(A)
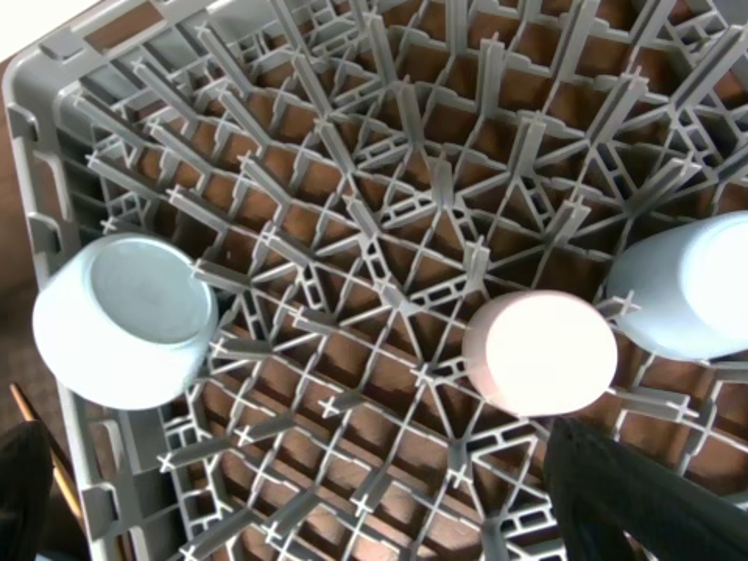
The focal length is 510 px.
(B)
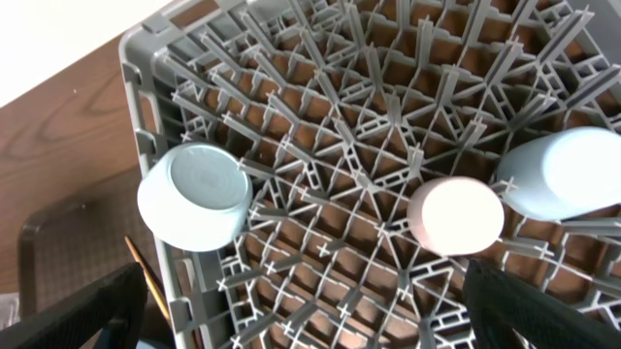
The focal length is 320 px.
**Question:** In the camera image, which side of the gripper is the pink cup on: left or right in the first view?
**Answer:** Right.

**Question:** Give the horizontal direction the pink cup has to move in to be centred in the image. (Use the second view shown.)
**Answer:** Left.

